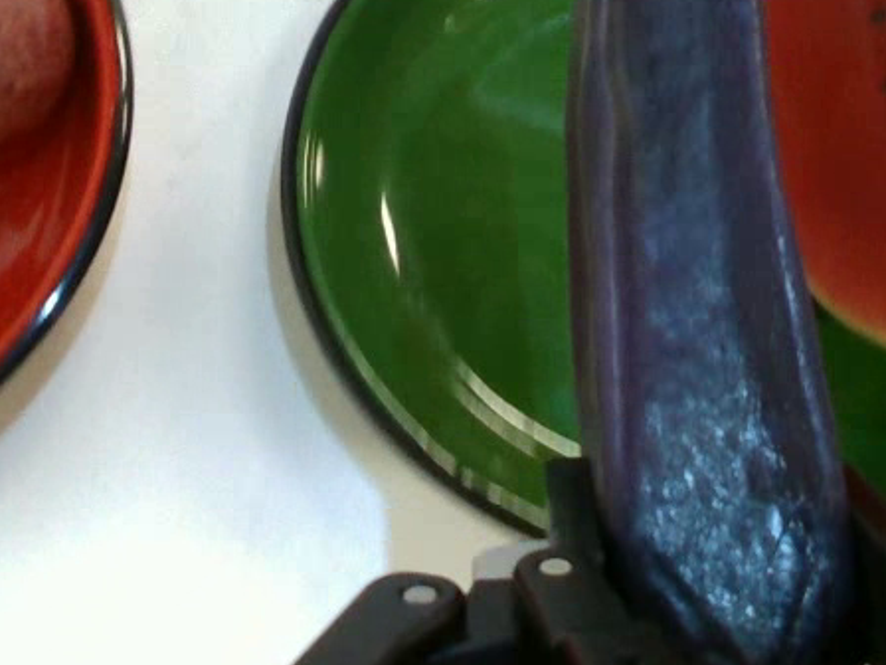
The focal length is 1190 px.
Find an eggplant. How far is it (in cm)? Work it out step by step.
Location: (705, 398)
Edges: (573, 283), (796, 253)
Apparent span = sqrt((796 - 573)**2 + (283 - 253)**2) = 225 px
Actual span ~ 3.2 cm
Distance from the camera = focal length * actual span / apparent span = 1190 * 3.2 / 225 = 16.9 cm
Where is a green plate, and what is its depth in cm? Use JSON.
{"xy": [422, 139], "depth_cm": 35.6}
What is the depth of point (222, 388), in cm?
33.0
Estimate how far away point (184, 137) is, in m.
0.354
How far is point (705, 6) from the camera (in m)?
0.176
